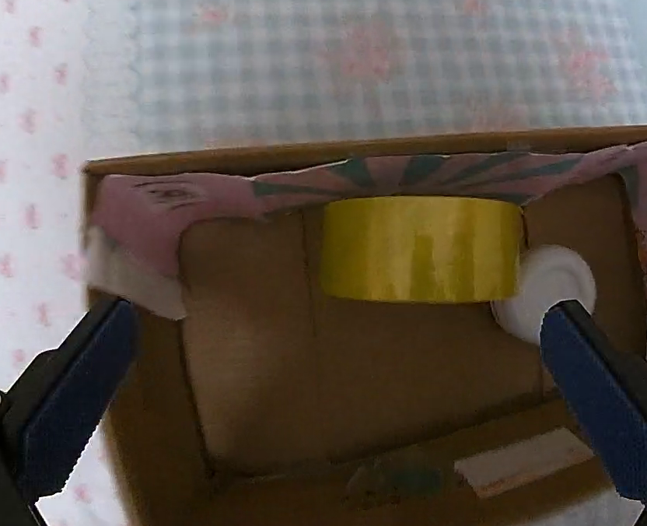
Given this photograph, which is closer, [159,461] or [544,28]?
[159,461]

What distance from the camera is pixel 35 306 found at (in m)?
0.266

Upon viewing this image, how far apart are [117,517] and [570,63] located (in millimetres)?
444

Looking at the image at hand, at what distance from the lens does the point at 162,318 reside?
238mm

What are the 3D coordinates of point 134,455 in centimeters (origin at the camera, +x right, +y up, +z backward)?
(-8.0, -8.6, -18.5)

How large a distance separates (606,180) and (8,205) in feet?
1.320

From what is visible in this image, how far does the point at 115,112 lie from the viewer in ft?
0.883

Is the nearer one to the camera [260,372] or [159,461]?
[159,461]

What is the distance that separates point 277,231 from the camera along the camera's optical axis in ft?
0.874

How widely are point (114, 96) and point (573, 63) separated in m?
0.318

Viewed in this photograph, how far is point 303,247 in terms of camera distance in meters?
0.269

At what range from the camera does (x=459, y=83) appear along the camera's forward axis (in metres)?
0.284

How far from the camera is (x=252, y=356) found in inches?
10.57

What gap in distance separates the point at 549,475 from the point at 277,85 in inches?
10.52

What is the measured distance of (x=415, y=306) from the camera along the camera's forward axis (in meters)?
0.277

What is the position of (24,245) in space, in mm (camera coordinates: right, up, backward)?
(-191, 3, -265)

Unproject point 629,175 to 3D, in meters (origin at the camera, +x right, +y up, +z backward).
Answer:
(0.207, 0.051, -0.273)

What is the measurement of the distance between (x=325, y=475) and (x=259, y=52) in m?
0.256

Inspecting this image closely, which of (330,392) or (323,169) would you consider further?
(330,392)

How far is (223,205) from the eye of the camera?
23.0 centimetres

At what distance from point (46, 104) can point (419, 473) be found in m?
0.315
